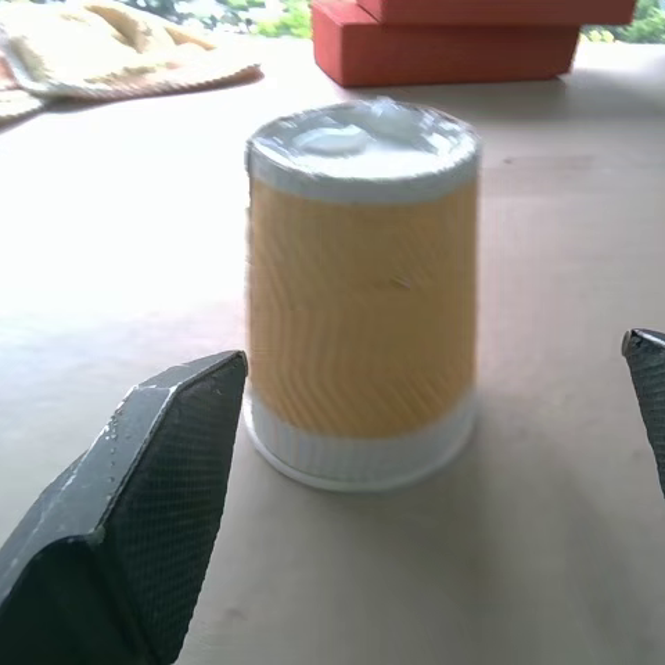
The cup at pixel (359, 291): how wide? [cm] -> ~6.2 centimeters.
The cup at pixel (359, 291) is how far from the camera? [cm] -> ~12.3 centimeters.
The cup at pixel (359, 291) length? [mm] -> ~108 millimeters.
